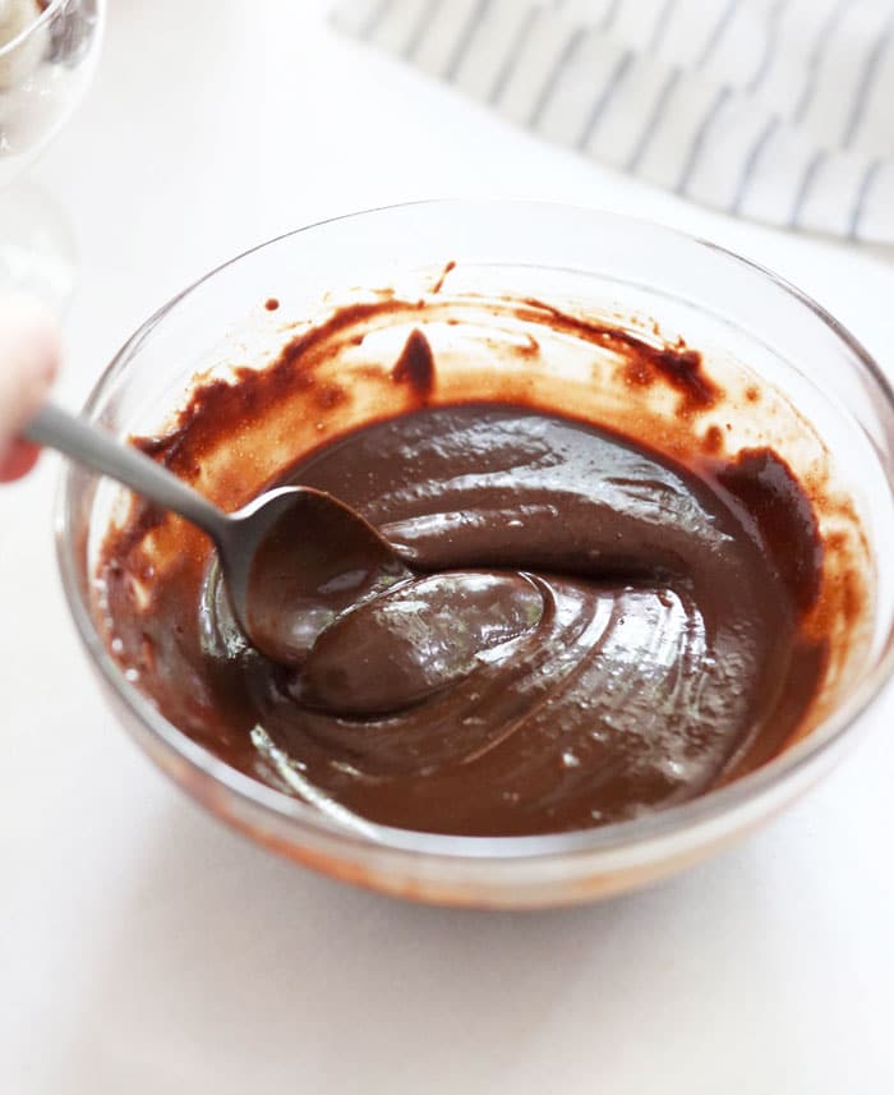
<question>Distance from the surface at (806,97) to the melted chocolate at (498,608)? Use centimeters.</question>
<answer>Around 21.9cm, point to point.</answer>
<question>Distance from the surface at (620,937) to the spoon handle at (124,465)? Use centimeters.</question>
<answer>Around 14.1cm, point to point.</answer>
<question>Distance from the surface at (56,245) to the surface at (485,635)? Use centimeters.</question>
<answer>Around 18.9cm, point to point.</answer>
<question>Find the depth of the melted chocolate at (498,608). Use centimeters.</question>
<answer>I'd estimate 45.1cm.</answer>
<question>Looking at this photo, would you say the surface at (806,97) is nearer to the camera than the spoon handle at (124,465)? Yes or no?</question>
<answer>No</answer>
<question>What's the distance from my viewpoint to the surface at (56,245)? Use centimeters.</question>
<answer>I'd say 55.6cm.</answer>
